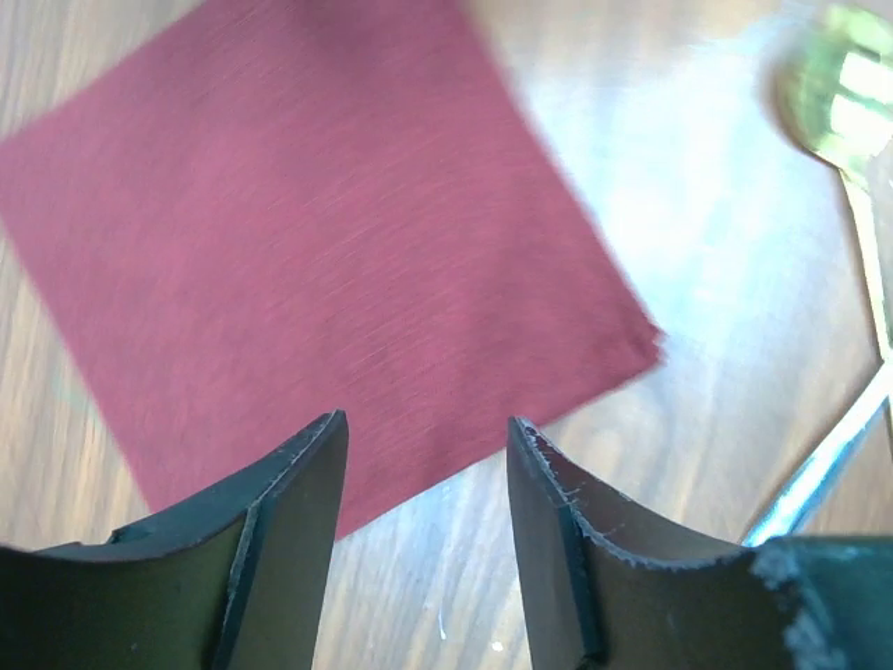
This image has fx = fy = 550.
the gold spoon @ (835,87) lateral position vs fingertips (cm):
15.9 right
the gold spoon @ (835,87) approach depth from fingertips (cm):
13.4
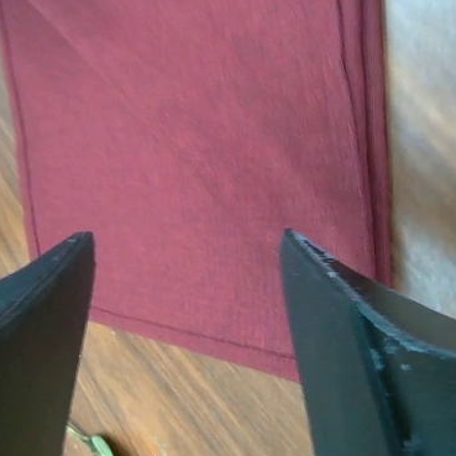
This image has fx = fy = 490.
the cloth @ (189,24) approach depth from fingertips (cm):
12.8
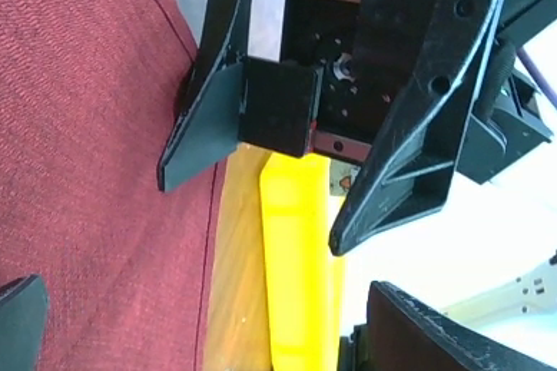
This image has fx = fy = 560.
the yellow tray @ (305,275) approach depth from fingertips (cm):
20.8
